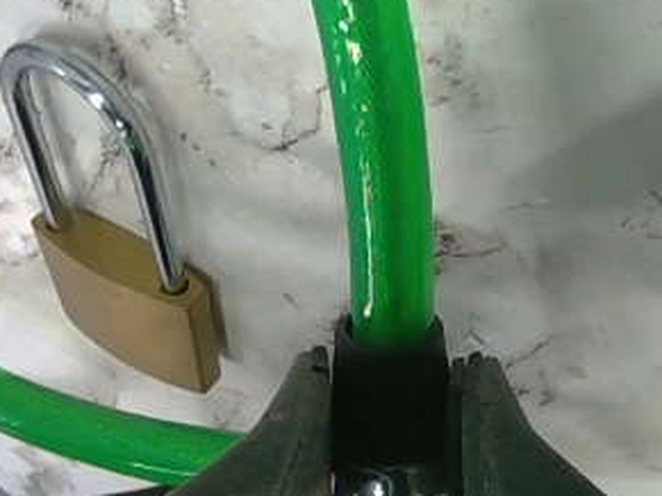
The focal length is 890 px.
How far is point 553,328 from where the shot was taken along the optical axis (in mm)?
187

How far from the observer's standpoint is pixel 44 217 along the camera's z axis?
0.268 metres

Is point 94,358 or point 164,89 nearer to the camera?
point 164,89

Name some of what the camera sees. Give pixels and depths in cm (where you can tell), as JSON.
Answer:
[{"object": "padlock", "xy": [128, 310], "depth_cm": 26.0}, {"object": "green cable", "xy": [362, 53]}]

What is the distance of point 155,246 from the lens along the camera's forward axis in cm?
23.7

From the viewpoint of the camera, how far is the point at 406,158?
123 mm

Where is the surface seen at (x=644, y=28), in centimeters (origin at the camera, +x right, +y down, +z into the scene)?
(4.6, -3.3, 12.7)

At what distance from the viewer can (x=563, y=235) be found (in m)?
0.166

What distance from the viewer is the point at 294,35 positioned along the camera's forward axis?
6.75 inches

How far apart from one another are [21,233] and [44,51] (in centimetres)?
11.4

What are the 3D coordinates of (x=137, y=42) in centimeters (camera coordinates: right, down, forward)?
(-4.1, -4.5, 20.1)

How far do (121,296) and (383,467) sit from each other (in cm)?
13.8

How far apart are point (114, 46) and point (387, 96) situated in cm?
10.6

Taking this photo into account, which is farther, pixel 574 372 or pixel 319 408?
pixel 574 372

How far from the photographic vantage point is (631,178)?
0.485ft

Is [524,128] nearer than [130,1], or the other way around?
[524,128]

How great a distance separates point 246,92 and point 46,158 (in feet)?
0.263

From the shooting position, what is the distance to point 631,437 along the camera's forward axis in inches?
7.77
